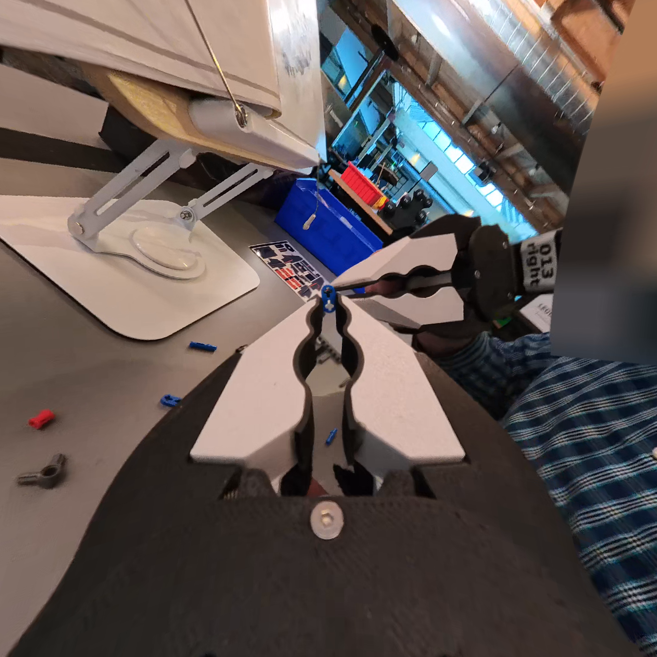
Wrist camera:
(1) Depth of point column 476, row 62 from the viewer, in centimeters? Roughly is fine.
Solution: 325 centimeters
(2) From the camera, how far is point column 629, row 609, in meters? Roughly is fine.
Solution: 0.16 meters
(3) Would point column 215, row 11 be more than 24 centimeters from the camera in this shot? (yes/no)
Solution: No
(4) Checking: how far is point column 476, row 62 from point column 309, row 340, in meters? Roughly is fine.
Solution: 4.78 meters
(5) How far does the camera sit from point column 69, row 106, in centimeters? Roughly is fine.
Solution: 38 centimeters
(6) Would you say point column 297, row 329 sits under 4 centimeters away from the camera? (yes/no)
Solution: No
